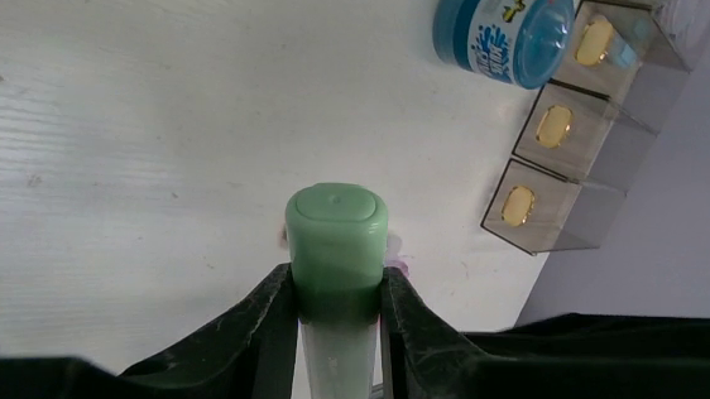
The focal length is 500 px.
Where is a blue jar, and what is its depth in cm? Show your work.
Position in the image: (500, 27)
Edge pixels: (437, 7), (566, 43)
Apparent size = sqrt((566 - 437)**2 + (43 - 7)**2) = 134 px
True size ~ 8.9 cm
Depth = focal length * true size / apparent size = 500 * 8.9 / 134 = 33.2 cm
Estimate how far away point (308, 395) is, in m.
0.444
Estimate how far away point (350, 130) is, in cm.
33.2
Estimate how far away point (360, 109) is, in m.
0.330
